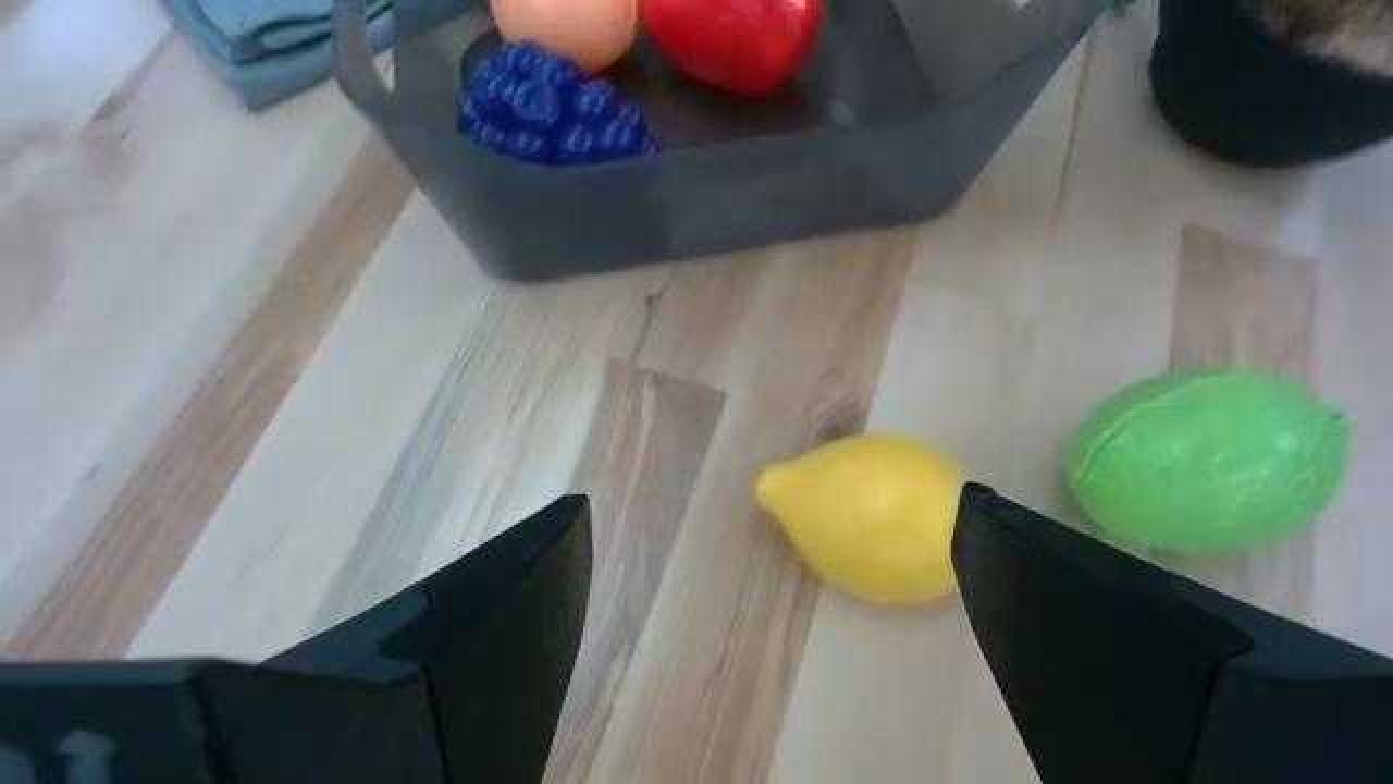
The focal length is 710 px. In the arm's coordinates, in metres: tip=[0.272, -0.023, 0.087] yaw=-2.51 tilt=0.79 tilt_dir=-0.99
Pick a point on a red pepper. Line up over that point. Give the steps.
Red pepper: at (736, 42)
Going straight down, the gripper lands at: (725, 616)
Error right in the picture ≈ 0.004 m
Error up in the picture ≈ 0.175 m
Picture right, in the arm's axes = (cos(yaw), sin(yaw)) = (cos(-2.51), sin(-2.51)) = (-0.807, -0.590)
Picture up, in the arm's axes = (-sin(yaw), cos(yaw)) = (0.590, -0.807)
Move = error right * picture right + error up * picture up = 0.004 * (-0.807, -0.590) + 0.175 * (0.590, -0.807) = (0.100, -0.144) m
Goal = tip + move = (0.272, -0.023) + (0.100, -0.144) = (0.372, -0.167) m
Distance to move = sqrt(0.100^2 + (-0.144)^2) = 0.175 m
Lined up before the move (within 0.02 m)? 0.175 >= 0.02, so no
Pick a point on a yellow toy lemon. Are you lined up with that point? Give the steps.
Yellow toy lemon: at (858, 499)
Going straight down, the gripper lands at: (725, 616)
Error right in the picture ≈ 0.030 m
Error up in the picture ≈ 0.021 m
Picture right, in the arm's axes = (cos(yaw), sin(yaw)) = (cos(-2.51), sin(-2.51)) = (-0.807, -0.590)
Picture up, in the arm's axes = (-sin(yaw), cos(yaw)) = (0.590, -0.807)
Move = error right * picture right + error up * picture up = 0.030 * (-0.807, -0.590) + 0.021 * (0.590, -0.807) = (-0.012, -0.035) m
Goal = tip + move = (0.272, -0.023) + (-0.012, -0.035) = (0.260, -0.058) m
Distance to move = sqrt((-0.012)^2 + (-0.035)^2) = 0.037 m
Lined up (within 0.02 m)? 0.037 >= 0.02, so no
